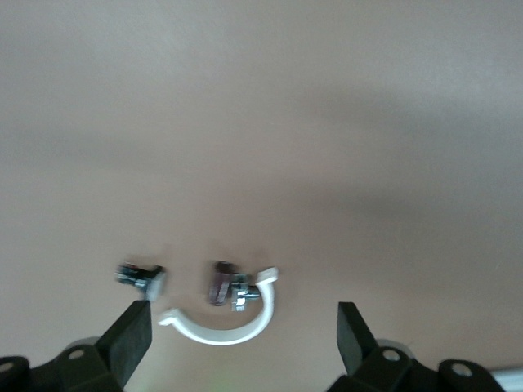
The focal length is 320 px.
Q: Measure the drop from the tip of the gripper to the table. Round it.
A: 26cm
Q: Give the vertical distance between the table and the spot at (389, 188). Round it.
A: 0cm
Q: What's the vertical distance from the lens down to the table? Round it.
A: 39cm
